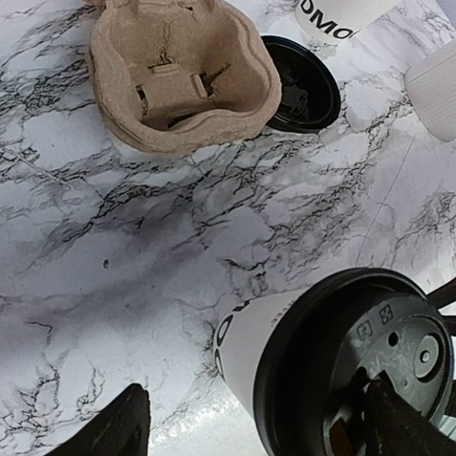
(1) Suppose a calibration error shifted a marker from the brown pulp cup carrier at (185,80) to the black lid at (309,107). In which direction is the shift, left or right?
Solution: Right
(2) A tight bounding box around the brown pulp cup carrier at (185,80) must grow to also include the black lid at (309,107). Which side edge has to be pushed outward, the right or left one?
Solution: Right
